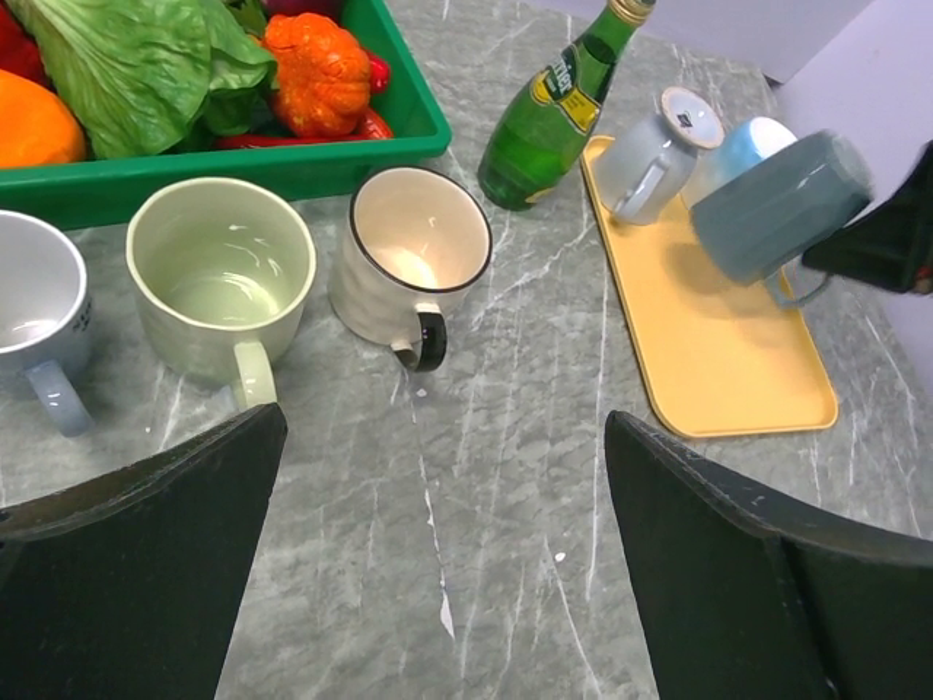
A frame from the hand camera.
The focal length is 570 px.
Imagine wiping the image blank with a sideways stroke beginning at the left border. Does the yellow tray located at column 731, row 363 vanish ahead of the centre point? no
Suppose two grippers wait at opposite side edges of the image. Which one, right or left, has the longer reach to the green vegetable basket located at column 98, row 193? right
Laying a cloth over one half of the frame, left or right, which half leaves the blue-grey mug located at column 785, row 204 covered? right
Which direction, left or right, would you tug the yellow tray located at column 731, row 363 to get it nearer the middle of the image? left
